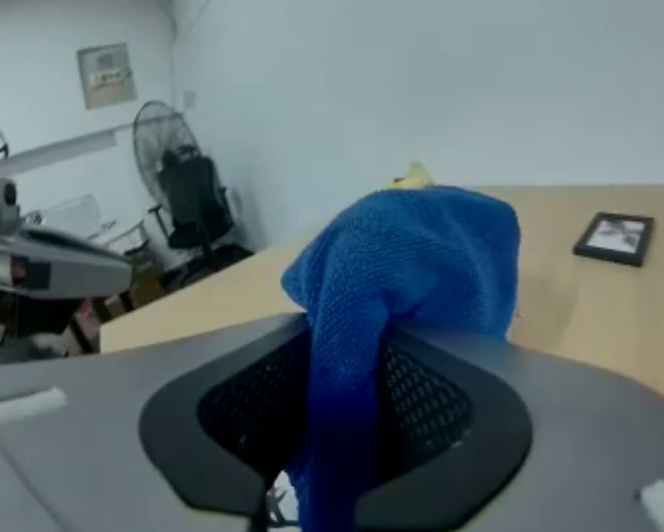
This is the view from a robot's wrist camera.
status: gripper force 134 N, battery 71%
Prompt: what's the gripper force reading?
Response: The gripper force is 134 N.

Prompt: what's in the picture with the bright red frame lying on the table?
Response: The frame on the table is black, not red, and it holds a black-and-white picture.

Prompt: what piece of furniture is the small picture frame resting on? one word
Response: Table

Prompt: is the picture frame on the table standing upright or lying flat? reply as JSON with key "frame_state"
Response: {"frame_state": "lying flat"}

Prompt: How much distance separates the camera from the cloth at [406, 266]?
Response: Around 10.0 centimetres

